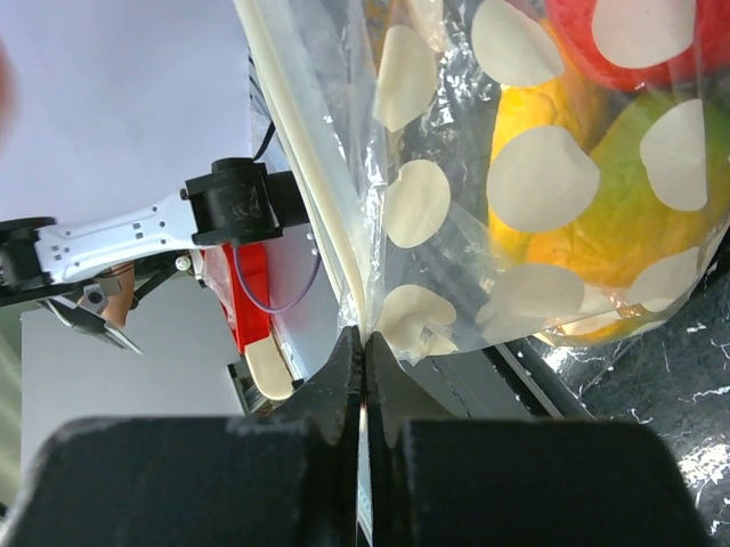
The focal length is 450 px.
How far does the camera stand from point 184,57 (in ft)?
2.10

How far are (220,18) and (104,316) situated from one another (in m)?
0.54

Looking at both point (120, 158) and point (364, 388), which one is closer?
point (364, 388)

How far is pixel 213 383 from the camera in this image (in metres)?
2.34

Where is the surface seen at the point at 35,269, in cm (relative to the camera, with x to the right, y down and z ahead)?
(-36.2, -1.0, 47.9)

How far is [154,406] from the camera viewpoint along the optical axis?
219.6cm

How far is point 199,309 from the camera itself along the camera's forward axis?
8.268 ft

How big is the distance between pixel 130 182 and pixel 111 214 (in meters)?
0.07

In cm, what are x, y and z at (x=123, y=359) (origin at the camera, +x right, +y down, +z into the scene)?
(-125.4, 41.4, 226.1)

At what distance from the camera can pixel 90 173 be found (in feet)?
2.26

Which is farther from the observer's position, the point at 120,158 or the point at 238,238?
the point at 120,158

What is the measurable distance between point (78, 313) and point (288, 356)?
393 mm

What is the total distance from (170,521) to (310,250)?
2.021 ft

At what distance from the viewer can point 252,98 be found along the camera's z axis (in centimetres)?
72.0

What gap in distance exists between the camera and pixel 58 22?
543 mm

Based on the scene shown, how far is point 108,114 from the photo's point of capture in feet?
2.11

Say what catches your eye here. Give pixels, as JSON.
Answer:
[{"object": "dotted film", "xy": [456, 228]}]

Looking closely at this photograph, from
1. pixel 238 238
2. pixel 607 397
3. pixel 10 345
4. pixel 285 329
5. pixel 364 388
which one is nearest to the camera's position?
pixel 364 388
